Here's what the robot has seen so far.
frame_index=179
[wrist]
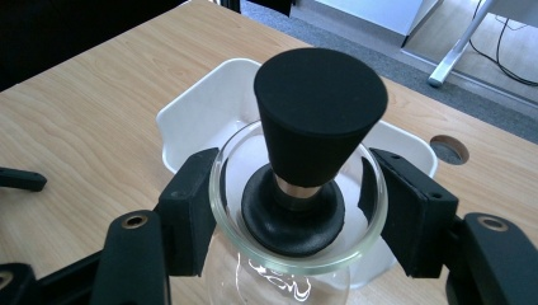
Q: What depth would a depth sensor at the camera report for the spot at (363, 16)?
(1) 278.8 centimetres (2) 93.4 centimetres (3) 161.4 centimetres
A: (3) 161.4 centimetres
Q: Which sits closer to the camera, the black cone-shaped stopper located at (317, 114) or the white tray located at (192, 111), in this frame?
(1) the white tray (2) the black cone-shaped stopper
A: (2) the black cone-shaped stopper
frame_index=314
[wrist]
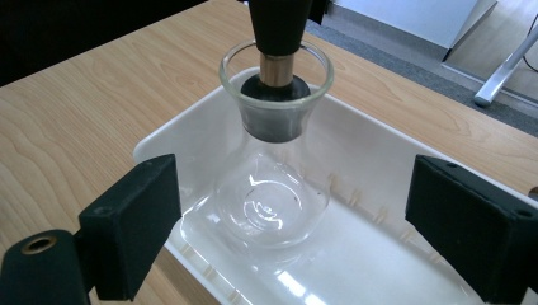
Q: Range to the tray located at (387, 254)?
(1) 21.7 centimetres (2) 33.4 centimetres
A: (1) 21.7 centimetres
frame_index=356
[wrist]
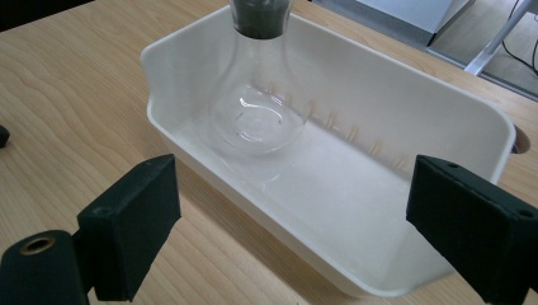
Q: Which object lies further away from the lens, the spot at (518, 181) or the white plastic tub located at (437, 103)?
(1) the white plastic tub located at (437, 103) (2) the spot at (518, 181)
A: (2) the spot at (518, 181)
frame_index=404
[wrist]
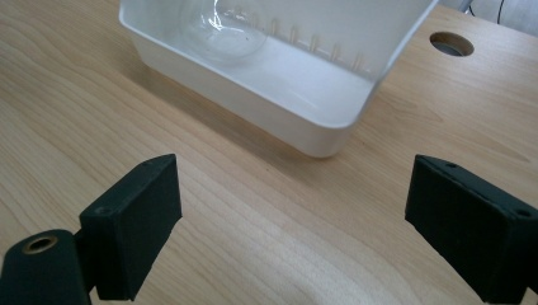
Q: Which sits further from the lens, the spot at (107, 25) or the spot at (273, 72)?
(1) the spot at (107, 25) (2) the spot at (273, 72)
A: (1) the spot at (107, 25)
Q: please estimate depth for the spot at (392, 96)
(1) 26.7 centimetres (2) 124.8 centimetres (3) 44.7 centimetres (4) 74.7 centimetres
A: (1) 26.7 centimetres
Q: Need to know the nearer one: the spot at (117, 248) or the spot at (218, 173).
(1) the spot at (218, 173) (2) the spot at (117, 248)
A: (2) the spot at (117, 248)
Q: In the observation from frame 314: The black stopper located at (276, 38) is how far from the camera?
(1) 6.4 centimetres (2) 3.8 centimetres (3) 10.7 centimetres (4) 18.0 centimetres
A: (3) 10.7 centimetres
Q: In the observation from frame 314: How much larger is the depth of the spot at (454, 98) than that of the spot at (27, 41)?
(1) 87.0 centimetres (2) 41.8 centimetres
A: (2) 41.8 centimetres
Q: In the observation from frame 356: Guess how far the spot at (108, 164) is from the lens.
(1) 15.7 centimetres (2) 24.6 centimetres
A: (2) 24.6 centimetres
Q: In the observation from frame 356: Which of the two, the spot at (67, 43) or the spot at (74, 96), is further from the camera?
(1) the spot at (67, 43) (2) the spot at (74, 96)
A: (1) the spot at (67, 43)
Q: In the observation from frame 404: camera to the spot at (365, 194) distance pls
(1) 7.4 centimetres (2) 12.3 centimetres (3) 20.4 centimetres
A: (3) 20.4 centimetres
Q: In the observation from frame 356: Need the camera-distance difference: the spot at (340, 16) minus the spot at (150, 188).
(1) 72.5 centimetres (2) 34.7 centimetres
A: (2) 34.7 centimetres
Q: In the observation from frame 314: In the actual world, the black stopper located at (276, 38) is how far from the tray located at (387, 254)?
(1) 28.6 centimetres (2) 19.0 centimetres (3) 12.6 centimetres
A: (2) 19.0 centimetres
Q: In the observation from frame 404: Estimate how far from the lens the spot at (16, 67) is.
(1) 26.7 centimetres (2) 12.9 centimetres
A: (1) 26.7 centimetres
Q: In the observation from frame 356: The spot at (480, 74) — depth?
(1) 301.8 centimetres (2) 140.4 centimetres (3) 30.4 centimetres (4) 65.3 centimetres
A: (2) 140.4 centimetres
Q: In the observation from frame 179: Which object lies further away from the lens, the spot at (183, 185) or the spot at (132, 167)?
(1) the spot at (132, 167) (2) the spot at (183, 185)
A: (1) the spot at (132, 167)
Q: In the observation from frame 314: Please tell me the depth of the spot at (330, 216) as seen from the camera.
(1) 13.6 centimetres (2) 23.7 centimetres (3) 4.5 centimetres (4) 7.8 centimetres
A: (2) 23.7 centimetres
